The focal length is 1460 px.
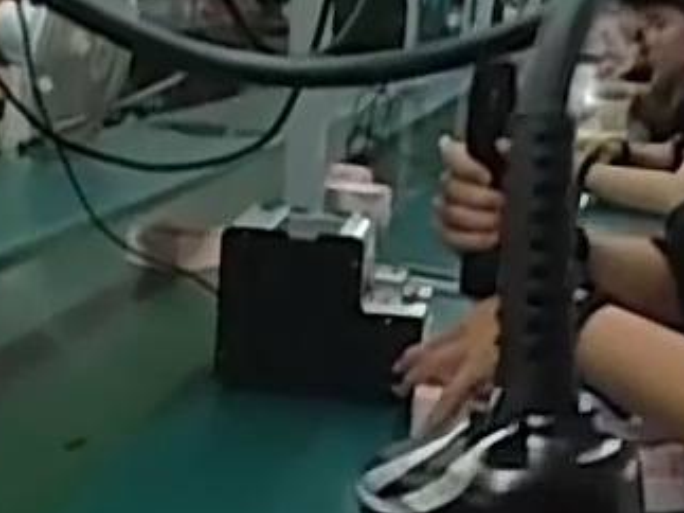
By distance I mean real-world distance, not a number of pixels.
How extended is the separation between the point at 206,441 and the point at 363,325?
0.674 feet

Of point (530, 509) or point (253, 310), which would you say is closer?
point (530, 509)

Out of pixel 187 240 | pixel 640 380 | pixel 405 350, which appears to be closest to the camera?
pixel 640 380

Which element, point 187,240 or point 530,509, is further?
point 187,240

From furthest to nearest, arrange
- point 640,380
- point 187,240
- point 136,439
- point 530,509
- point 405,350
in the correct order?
point 187,240 → point 405,350 → point 136,439 → point 640,380 → point 530,509

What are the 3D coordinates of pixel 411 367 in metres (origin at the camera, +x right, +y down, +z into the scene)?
(0.057, 0.092, 1.203)

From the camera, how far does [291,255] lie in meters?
1.25

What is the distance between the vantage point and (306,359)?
1251mm

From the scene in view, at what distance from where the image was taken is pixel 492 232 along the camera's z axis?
47.07 inches

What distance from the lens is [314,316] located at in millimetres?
1256

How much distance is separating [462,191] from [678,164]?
4.766 feet

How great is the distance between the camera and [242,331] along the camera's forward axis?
1.25 metres

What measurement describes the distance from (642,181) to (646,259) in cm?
113.1

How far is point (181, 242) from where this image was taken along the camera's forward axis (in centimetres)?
176.0

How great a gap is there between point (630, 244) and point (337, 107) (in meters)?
1.61

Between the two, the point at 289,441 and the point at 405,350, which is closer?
the point at 289,441

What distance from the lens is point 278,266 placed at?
125.2 centimetres

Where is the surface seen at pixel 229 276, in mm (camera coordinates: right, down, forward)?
(-96, 17, 1247)

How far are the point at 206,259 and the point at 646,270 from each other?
0.59 metres

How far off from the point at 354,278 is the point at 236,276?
102 millimetres

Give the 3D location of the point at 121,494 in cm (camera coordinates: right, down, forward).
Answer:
(-16.8, 18.2, 111.0)

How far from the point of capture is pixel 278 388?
126.5cm

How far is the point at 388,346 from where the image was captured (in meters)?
1.26
